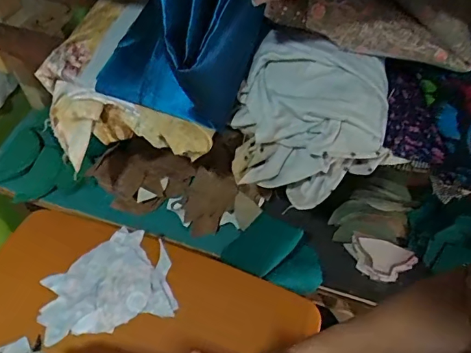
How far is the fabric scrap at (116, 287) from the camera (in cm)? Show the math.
Endpoints: (36, 320), (169, 286)
Physical size ~ 19.4 cm
Apparent size = sqrt((169 - 36)**2 + (320 - 286)**2) = 137 px
Focal length ~ 440 px
Depth = focal length * physical size / apparent size = 440 * 19.4 / 137 = 62.3 cm
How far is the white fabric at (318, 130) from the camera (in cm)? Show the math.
Endpoints: (304, 32), (304, 210)
Physical size ~ 23.0 cm
Apparent size = 210 - 32 = 178 px
Depth = focal length * physical size / apparent size = 440 * 23.0 / 178 = 56.9 cm
